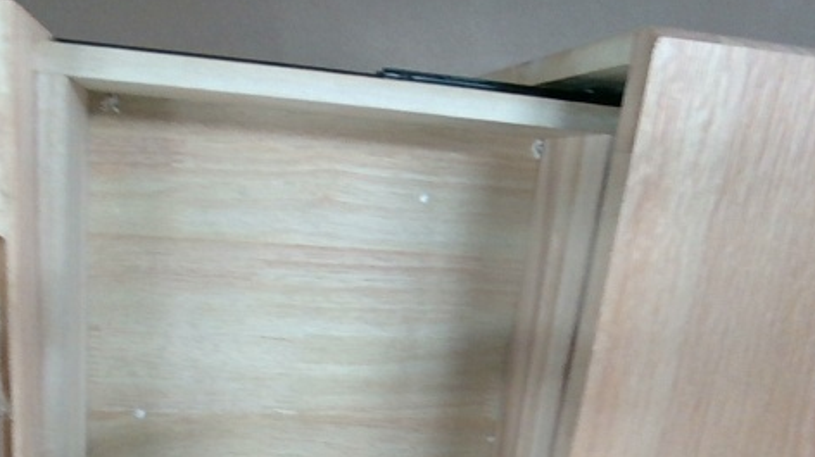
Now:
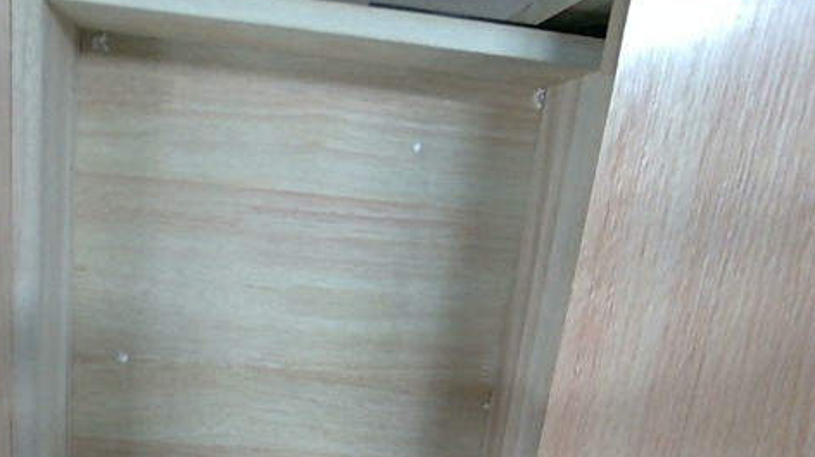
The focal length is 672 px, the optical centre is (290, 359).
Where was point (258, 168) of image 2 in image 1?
[270, 223]
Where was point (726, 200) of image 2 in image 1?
[729, 264]
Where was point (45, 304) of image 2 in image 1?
[69, 372]
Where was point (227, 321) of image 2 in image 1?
[242, 372]
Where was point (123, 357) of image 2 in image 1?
[140, 413]
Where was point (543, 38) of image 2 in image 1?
[553, 107]
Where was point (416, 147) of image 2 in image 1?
[423, 198]
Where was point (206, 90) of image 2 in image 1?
[218, 149]
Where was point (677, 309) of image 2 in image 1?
[686, 364]
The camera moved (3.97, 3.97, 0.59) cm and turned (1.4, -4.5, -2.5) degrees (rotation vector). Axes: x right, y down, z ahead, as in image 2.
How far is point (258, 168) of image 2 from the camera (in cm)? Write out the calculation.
Same point in image 1: (270, 223)
Lens distortion: small
With the camera's turn undone = (270, 223) rotated by (-1.4, 4.5, 2.5) degrees = (328, 240)
Shift in y = 240 - 168 = 72 px
Pixels from centre = 240 - 359 = -119 px
Depth = (focal length * move down - pixels from centre * move ahead) / shift = (672 * 3.97 - (-119) * 0.59) / 72 = (2667.84 - (-70.21)) / 72 = 2738.05 / 72 = 38.0 cm
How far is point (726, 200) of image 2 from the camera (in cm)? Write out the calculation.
Same point in image 1: (729, 264)
Lens distortion: small
With the camera's turn undone = (729, 264) rotated by (-1.4, 4.5, 2.5) degrees = (811, 297)
Shift in y = 297 - 200 = 97 px
Pixels from centre = 297 - 359 = -62 px
Depth = (focal length * move down - pixels from centre * move ahead) / shift = (672 * 3.97 - (-62) * 0.59) / 97 = (2667.84 - (-36.58)) / 97 = 2704.42 / 97 = 27.9 cm
